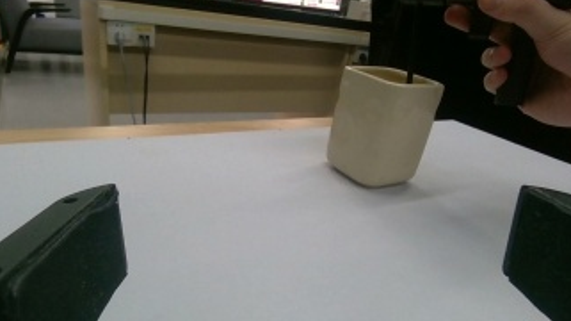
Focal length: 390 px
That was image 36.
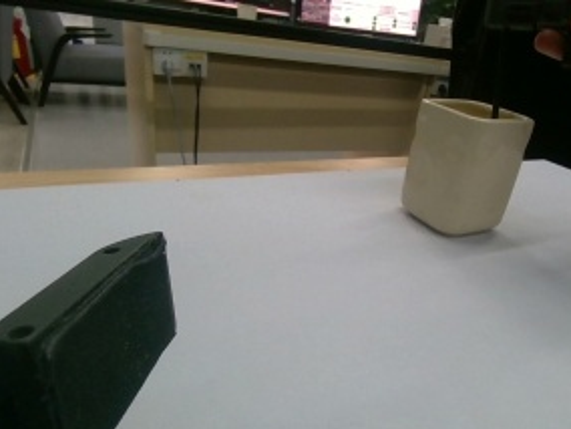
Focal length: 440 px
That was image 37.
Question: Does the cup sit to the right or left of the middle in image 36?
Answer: right

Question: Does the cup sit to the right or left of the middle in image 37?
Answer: right

